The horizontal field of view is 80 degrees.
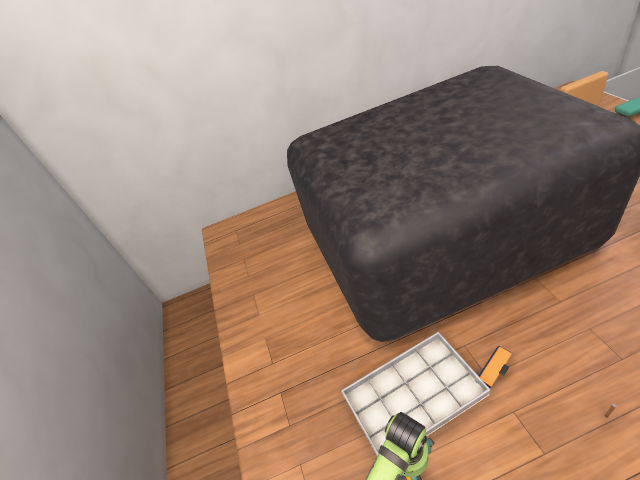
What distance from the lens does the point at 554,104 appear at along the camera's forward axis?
1.367 m

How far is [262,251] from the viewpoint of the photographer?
2.001m

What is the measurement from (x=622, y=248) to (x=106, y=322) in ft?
8.145

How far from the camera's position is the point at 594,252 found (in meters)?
1.545

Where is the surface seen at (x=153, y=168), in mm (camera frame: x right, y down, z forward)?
(-1011, -434, 2296)

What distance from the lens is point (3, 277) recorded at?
1.474 metres

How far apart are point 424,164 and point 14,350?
5.307 ft

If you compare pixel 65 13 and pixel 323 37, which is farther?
pixel 323 37

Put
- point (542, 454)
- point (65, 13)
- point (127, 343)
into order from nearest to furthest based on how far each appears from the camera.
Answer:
point (542, 454) → point (65, 13) → point (127, 343)

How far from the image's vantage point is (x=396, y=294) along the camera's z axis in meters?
1.216

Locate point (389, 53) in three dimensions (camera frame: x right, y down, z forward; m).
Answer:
(0.429, -1.152, 2.337)

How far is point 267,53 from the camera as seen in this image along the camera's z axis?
2110mm

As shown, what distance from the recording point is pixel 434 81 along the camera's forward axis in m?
2.557

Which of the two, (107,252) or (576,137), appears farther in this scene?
(107,252)

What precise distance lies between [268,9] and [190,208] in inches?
50.84

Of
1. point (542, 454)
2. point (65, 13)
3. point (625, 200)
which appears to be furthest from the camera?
point (65, 13)

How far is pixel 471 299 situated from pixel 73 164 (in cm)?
218.2

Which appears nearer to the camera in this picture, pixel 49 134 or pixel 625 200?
pixel 625 200

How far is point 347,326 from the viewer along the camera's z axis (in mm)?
1560

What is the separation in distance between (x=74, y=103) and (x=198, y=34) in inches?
28.89

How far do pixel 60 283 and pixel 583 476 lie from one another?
2160mm

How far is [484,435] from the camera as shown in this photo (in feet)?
3.851

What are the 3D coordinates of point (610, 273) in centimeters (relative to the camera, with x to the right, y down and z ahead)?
(112.4, 13.0, 146.4)
